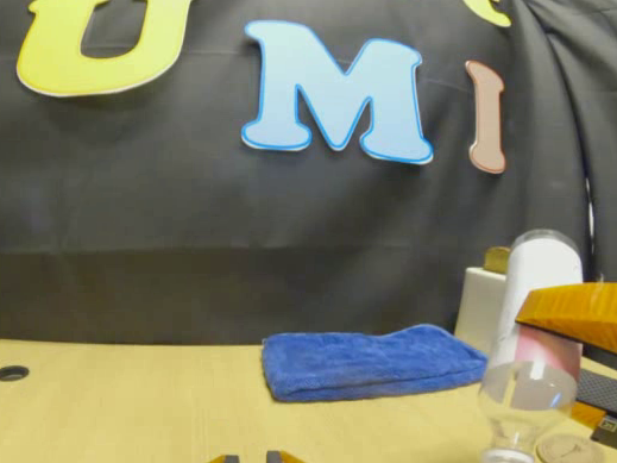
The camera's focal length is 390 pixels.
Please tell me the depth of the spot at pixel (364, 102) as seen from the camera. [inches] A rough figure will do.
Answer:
Its depth is about 29 in.
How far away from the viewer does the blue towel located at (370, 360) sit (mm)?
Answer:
It's 543 mm away.
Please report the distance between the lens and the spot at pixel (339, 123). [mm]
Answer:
Depth: 715 mm.
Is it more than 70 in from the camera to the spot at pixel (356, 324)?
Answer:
no
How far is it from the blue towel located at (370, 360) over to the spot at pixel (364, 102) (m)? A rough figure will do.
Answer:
I get 0.55 m.
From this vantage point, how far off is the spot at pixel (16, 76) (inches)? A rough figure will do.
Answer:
That's 20 in.
